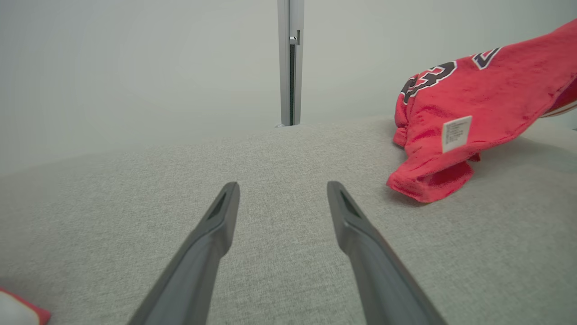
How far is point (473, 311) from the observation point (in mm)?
136

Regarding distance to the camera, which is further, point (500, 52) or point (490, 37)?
point (490, 37)

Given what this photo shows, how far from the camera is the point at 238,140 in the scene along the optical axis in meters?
0.360

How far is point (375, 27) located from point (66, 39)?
0.773 meters

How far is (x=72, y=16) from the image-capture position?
455 mm

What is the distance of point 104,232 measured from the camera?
194 millimetres

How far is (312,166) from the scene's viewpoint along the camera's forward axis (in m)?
0.268

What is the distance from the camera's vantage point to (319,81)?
66.1cm

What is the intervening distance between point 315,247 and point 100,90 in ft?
2.238

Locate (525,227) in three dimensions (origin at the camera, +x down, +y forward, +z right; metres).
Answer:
(0.049, 0.185, 0.212)

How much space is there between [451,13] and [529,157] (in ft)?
1.871

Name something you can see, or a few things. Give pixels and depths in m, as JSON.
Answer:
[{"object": "garment", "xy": [478, 104], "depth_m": 0.254}, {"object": "metal post", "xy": [291, 63], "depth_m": 0.631}]

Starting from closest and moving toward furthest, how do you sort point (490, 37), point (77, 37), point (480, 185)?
point (480, 185)
point (77, 37)
point (490, 37)

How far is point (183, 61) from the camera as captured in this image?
1.842 feet

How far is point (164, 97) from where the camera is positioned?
595mm

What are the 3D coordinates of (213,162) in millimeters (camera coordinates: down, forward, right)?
(-13, 289, -98)

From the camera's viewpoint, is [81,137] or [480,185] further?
[81,137]

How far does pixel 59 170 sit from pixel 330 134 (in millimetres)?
409
